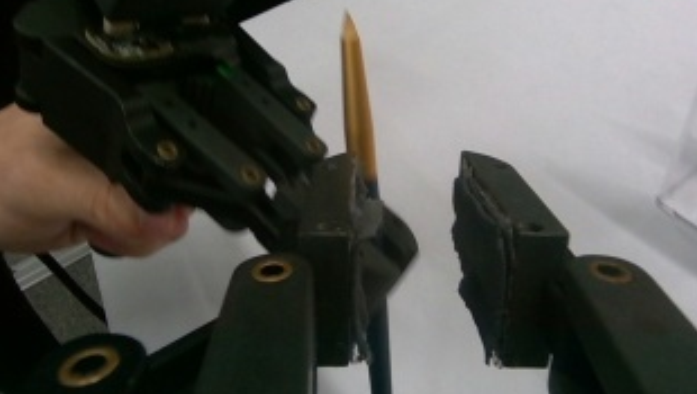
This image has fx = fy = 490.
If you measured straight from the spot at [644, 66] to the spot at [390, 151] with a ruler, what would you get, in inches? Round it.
8

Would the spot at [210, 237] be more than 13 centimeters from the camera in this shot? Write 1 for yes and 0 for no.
1

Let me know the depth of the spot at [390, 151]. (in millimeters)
336

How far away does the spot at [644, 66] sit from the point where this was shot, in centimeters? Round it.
34

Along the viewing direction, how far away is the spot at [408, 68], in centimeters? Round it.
39

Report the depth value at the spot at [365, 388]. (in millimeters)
238

